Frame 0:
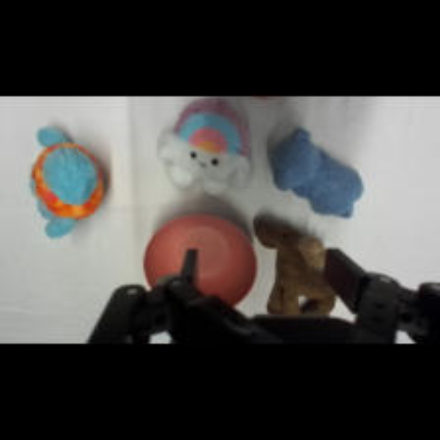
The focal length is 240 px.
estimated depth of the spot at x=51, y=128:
34.0 cm
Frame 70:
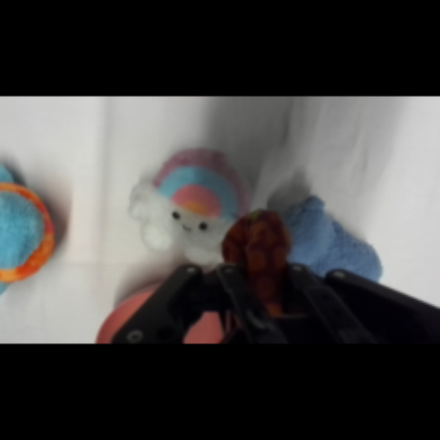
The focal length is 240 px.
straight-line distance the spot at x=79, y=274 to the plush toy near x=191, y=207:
19.7 cm
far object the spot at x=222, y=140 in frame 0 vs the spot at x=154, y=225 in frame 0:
The spot at x=154, y=225 in frame 0
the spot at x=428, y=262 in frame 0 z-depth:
43.3 cm
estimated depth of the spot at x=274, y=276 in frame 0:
44.4 cm
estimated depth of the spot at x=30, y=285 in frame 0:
46.2 cm
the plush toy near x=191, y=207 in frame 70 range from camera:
24.1 cm
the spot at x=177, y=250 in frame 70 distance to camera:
31.4 cm
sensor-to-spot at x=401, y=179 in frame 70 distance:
29.8 cm
